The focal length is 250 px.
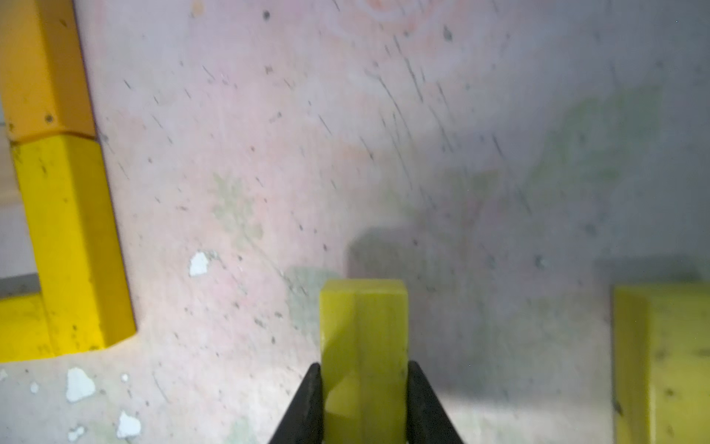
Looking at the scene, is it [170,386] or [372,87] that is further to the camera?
[170,386]

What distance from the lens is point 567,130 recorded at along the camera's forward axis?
92 mm

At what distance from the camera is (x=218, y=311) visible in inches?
4.71

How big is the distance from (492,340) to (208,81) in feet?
0.527

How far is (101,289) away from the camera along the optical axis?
11.4 centimetres

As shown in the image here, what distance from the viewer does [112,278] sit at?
4.70 inches

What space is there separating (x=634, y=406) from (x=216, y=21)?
214 mm

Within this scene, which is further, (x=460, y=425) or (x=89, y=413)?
(x=89, y=413)

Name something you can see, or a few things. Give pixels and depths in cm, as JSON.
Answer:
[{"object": "small yellow wooden plank", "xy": [364, 319], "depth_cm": 7.9}]

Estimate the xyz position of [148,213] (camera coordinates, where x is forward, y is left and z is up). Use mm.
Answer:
(121, 102, 7)

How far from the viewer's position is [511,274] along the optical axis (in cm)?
9.8

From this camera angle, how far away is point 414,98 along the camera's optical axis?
9.9 centimetres

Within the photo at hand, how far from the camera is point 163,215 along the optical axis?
0.395 feet

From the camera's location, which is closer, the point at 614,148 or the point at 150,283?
the point at 614,148

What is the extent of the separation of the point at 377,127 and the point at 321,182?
1.23 inches

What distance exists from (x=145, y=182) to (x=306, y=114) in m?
0.086

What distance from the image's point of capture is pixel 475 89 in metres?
0.096

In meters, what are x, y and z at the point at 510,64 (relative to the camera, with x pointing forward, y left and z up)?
(0.093, -0.057, 0.058)
